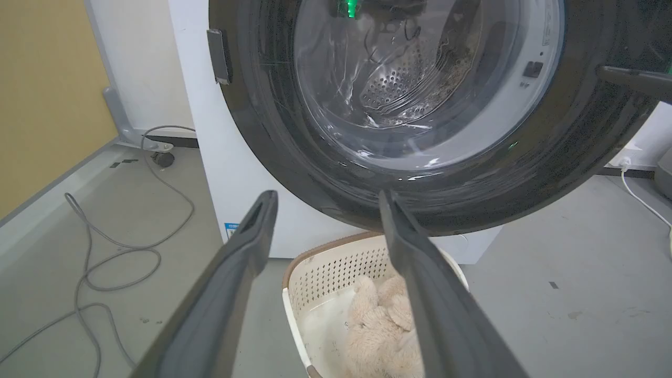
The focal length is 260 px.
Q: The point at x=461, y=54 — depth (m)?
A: 0.387 metres
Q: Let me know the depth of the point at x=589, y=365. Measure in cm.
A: 49.3 centimetres
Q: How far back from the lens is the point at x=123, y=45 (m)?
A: 0.810 metres
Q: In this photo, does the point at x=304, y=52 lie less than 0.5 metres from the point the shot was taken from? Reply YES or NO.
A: YES
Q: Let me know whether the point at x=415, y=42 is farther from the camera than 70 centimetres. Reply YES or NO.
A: NO
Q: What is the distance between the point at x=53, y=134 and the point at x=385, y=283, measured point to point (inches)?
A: 38.2 inches
